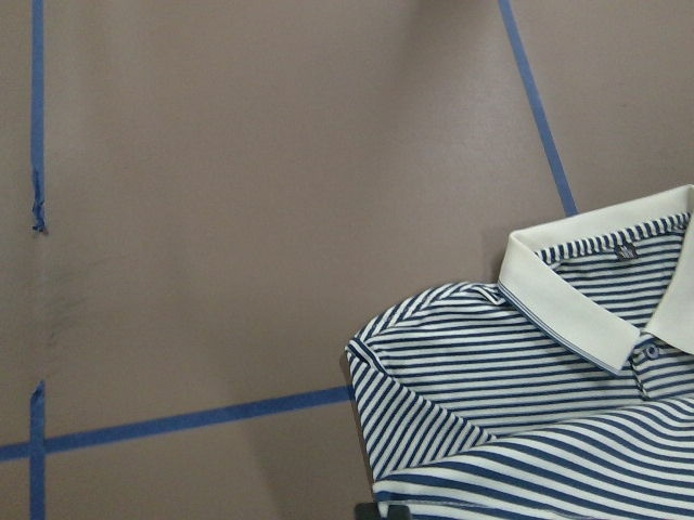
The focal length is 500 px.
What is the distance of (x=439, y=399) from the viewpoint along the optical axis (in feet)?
1.131

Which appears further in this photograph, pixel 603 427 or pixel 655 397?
pixel 655 397

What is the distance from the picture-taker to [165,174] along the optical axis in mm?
387

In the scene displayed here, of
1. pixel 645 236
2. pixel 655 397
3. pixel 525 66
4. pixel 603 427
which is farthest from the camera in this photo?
pixel 525 66

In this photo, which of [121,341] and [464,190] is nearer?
[121,341]

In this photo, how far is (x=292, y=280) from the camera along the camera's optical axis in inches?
14.43

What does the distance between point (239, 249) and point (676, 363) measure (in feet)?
1.065

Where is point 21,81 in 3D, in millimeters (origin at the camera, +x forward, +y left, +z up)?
(405, 264, 147)

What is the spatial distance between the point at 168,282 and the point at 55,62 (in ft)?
0.704

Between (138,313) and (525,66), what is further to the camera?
(525,66)

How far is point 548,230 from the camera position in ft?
1.235

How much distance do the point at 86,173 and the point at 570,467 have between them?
1.282 ft

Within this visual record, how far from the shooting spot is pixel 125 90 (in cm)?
40.6

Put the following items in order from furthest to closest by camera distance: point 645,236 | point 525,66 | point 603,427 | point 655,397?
1. point 525,66
2. point 645,236
3. point 655,397
4. point 603,427

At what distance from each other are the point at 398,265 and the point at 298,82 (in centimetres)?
17.3

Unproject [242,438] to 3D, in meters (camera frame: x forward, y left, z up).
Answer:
(0.337, 0.070, -0.117)

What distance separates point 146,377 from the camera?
346 millimetres

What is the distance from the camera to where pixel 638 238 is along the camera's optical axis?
0.381 m

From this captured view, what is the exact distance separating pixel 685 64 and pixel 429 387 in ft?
1.159

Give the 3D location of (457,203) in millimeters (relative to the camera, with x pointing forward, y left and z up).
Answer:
(387, -84, 46)

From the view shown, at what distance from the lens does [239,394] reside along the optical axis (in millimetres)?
344

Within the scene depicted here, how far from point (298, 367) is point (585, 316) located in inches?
8.20

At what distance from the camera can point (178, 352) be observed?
0.351m
